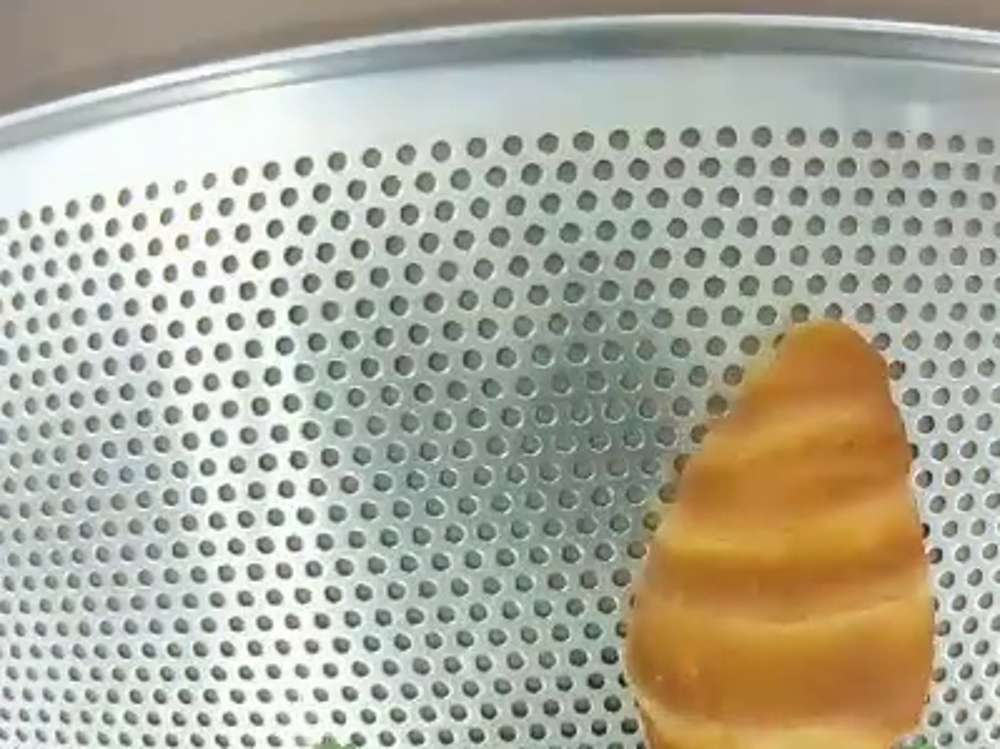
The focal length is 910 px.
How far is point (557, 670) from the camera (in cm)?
23.0
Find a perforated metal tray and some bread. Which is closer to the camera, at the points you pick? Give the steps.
Perforated metal tray: at (266, 392), depth ≈ 20.6 cm
Bread: at (780, 630), depth ≈ 18.2 cm
Comparison: 18.2 < 20.6
Closer to the camera: bread
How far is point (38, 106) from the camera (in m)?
0.17
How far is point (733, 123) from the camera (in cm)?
19.6
